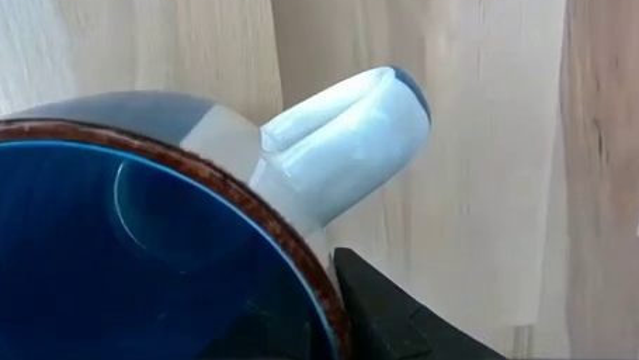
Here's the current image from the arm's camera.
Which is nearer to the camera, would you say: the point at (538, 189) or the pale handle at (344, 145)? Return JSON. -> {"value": "pale handle at (344, 145)"}
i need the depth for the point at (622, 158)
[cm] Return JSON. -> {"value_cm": 21.7}
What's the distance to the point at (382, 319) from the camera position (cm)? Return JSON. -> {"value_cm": 7.1}
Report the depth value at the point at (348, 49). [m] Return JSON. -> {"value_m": 0.196}
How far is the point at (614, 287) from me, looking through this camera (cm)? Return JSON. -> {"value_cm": 24.0}
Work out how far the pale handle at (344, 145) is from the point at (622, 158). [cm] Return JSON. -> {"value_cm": 17.1}
